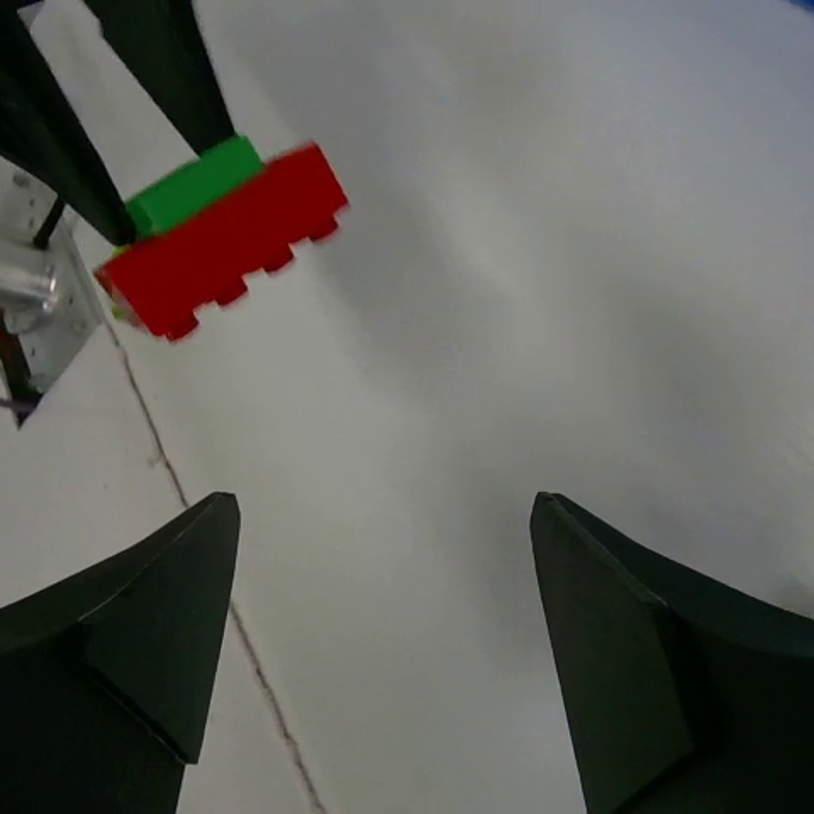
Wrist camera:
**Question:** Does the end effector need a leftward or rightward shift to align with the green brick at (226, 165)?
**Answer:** left

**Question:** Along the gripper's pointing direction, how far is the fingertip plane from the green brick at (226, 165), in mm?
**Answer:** 72

